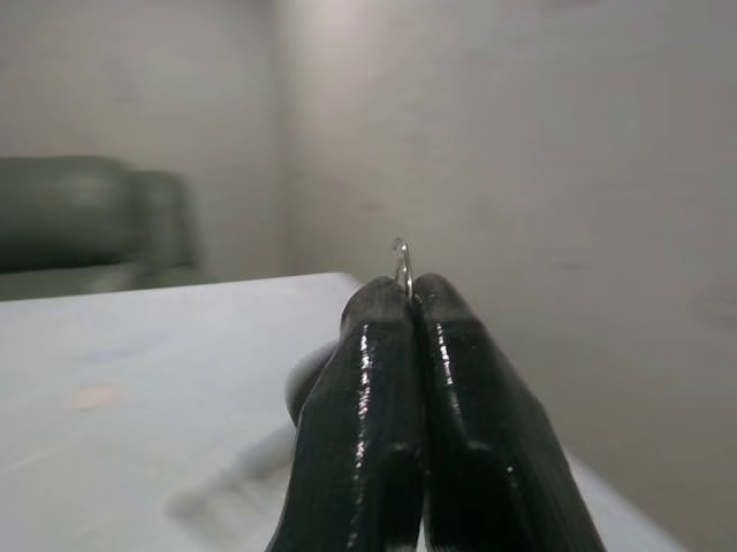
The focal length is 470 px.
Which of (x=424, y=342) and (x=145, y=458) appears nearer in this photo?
(x=424, y=342)

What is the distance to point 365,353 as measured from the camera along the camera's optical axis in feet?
0.219

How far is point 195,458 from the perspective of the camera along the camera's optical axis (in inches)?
14.79

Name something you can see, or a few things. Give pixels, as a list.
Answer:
- thin wire key ring [401,261]

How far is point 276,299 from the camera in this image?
2.667ft

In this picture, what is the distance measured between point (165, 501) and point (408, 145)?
689 mm

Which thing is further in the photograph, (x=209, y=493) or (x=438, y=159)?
(x=438, y=159)

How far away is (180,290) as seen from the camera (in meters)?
0.875

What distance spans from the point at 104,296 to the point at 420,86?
695mm

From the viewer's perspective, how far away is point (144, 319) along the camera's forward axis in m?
0.784

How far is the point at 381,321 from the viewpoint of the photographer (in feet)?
0.241

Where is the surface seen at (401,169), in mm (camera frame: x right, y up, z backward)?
(61, 180, -883)

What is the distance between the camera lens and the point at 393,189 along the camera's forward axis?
0.919 m

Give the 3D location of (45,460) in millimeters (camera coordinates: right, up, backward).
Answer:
(-269, -164, -385)

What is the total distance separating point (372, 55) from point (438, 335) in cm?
96.6

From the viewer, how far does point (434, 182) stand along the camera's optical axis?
80.8 centimetres
